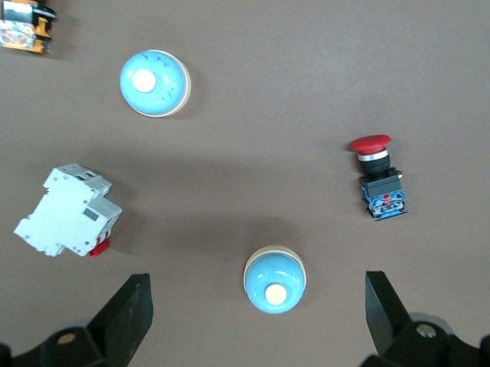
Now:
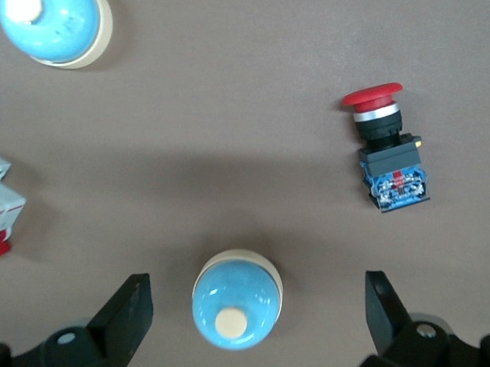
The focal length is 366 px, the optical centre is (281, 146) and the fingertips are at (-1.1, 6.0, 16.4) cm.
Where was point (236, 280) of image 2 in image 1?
[277, 265]
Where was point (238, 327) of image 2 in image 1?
[281, 297]
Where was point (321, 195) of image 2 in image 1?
[334, 208]
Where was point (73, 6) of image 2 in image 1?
[174, 80]
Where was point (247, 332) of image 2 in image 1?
[286, 300]
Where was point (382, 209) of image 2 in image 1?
[375, 218]
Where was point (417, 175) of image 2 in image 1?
[399, 196]
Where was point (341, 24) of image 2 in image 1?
[350, 92]
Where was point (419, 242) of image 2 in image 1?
[400, 241]
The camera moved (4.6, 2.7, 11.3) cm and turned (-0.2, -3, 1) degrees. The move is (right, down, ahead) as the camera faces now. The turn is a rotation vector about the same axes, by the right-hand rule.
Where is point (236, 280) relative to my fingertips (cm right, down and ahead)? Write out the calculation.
Same point in image 1: (277, 265)
Lens distortion: small
Corrected for the turn = (277, 265) rotated by (0.2, 3, -1) degrees = (298, 264)
Parallax in x = 298 - 236 = 62 px
Pixels from centre = 298 - 281 = 17 px
Depth = (focal length · move right - pixels from centre · move ahead) / parallax = (366 · 4.6 - 17 · 11.3) / 62 = (1683.6 - 192.1) / 62 = 1491.5 / 62 = 24.1 cm
Right of the camera = (x - centre x) · depth / focal length = (236 - 281) · 24.1 / 366 = -3.0 cm
Down from the camera = (y - centre y) · depth / focal length = (280 - 146) · 24.1 / 366 = 8.8 cm
From the fingertips = (right, down, depth) - fingertips = (-3.0, 8.8, 24.1) - (-1.1, 6.0, 16.4) = (-1.9, 2.8, 7.7) cm
If I closed now, would that point be between the fingertips? no
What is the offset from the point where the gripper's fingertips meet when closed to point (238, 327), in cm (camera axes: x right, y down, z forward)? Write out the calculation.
Same point in image 1: (281, 297)
Lens distortion: small
Corrected for the turn = (281, 297) rotated by (0.2, 3, -1) degrees = (303, 296)
Parallax in x = 303 - 238 = 65 px
Pixels from centre = 303 - 281 = 22 px
Depth = (focal length · move right - pixels from centre · move ahead) / parallax = (366 · 4.6 - 22 · 11.3) / 65 = (1683.6 - 248.6) / 65 = 1435 / 65 = 22.1 cm
Right of the camera = (x - centre x) · depth / focal length = (238 - 281) · 22.1 / 366 = -2.6 cm
Down from the camera = (y - centre y) · depth / focal length = (327 - 146) · 22.1 / 366 = 10.9 cm
From the fingertips = (right, down, depth) - fingertips = (-2.6, 10.9, 22.1) - (-1.1, 6.0, 16.4) = (-1.5, 4.9, 5.7) cm
If I closed now, would that point be between the fingertips? no
